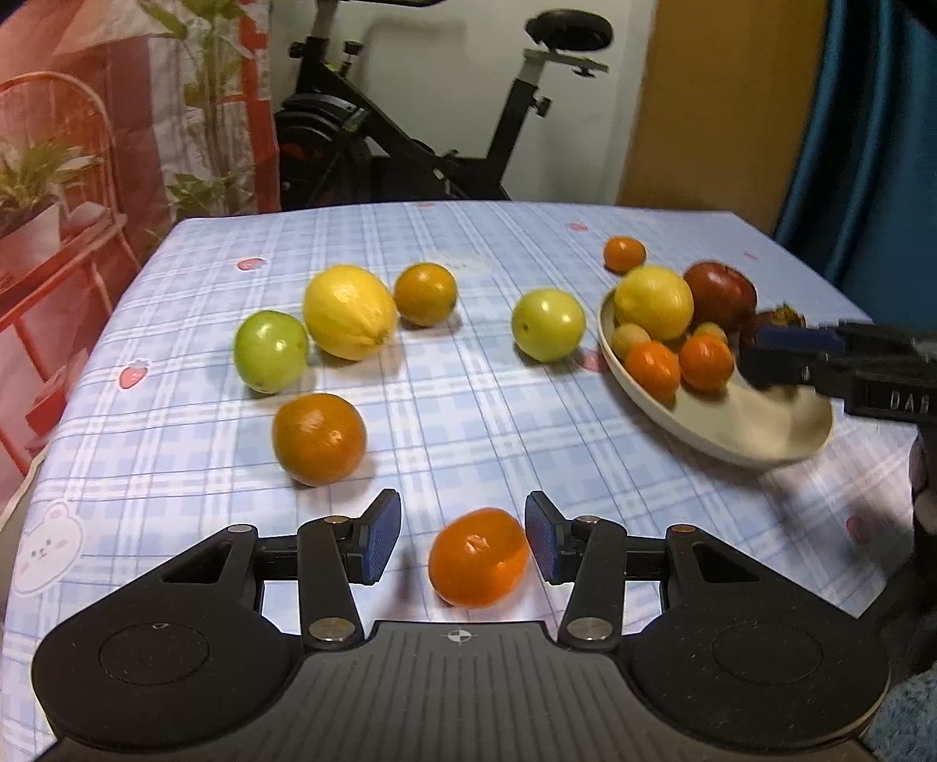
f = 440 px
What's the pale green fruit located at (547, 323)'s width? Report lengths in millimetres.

44 mm

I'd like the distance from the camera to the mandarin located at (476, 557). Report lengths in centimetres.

13.9 cm

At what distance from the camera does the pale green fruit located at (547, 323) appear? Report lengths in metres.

0.237 m

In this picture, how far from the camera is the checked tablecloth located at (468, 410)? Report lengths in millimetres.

229 mm

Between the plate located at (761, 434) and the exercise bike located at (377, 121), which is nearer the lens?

The plate

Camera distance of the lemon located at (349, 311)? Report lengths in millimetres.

217 mm

